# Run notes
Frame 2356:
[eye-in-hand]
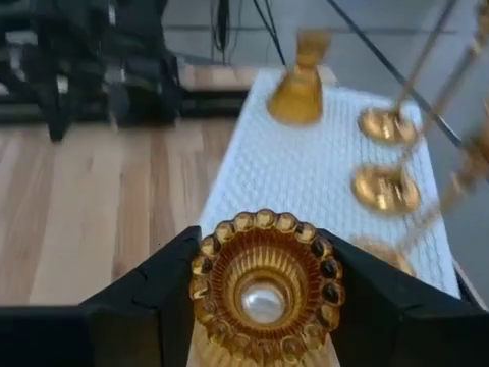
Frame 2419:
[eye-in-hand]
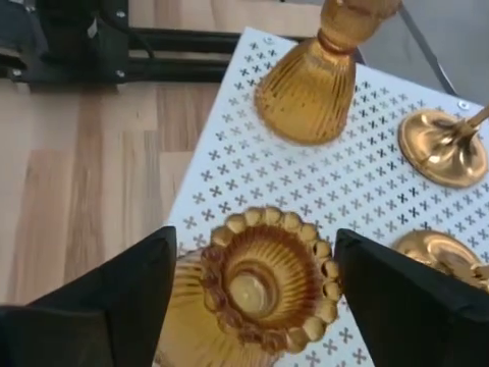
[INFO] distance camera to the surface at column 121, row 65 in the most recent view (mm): 374
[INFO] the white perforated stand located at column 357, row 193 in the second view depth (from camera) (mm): 220
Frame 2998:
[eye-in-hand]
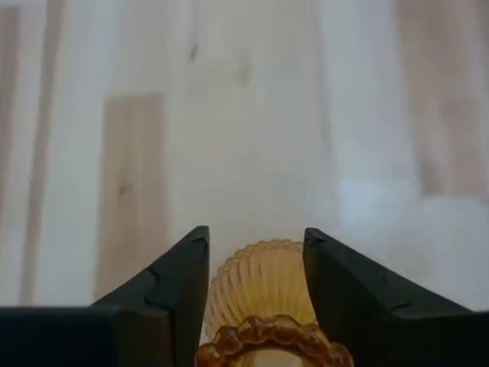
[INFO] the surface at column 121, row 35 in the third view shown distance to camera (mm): 207
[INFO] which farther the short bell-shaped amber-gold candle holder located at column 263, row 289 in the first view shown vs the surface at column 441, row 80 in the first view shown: surface at column 441, row 80 in the first view shown
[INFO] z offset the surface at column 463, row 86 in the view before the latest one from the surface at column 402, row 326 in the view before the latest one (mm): 2009
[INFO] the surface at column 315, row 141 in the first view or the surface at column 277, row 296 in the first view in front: surface at column 277, row 296 in the first view
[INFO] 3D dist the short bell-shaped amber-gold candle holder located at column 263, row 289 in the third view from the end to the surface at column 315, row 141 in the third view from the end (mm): 312
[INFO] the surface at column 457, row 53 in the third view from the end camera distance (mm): 3052
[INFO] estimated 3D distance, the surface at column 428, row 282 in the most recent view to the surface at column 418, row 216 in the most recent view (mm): 34
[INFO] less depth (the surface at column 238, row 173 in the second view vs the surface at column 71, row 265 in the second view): surface at column 238, row 173 in the second view
